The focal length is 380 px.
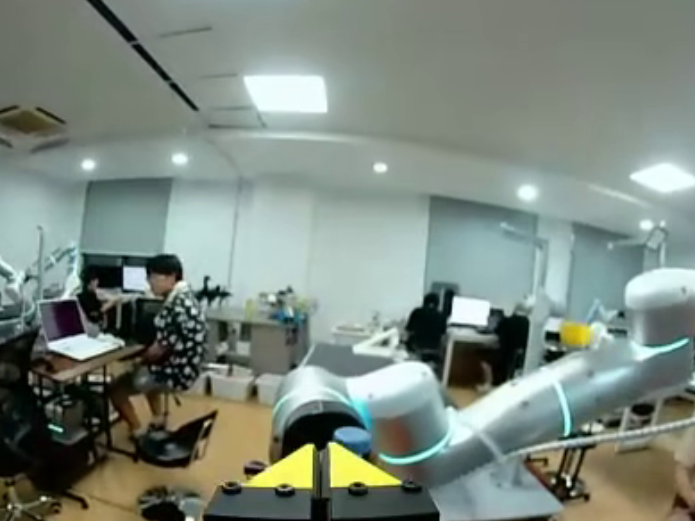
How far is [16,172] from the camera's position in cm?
352.2

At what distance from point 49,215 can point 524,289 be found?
7.126 metres

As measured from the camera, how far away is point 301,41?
2.058 m

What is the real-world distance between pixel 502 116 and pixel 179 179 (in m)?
4.298

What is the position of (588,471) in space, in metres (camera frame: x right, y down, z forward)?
(1.914, 1.540, 2.150)

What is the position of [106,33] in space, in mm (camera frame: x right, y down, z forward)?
(-1410, -1464, 1664)

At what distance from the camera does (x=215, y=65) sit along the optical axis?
2289 mm

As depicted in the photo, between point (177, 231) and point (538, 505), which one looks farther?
point (177, 231)

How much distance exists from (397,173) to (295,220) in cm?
148.1

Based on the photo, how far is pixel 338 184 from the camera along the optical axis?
16.806 feet

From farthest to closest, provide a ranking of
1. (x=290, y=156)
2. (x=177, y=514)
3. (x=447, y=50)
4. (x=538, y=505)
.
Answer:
(x=290, y=156) → (x=447, y=50) → (x=538, y=505) → (x=177, y=514)

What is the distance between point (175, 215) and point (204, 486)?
4.102 meters

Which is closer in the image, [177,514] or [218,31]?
[177,514]

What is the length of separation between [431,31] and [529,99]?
3.287 feet

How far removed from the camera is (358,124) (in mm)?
3367

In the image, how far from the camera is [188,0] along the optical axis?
1.549 meters

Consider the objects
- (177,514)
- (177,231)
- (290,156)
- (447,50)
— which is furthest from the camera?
(177,231)

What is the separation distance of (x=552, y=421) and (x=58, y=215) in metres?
6.285

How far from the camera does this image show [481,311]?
4.964m

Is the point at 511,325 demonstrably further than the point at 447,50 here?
Yes

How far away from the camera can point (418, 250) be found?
16.797 ft

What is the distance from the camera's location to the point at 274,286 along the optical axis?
4.913m

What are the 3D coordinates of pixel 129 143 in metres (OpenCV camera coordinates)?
(-2.281, -1.326, 3.448)
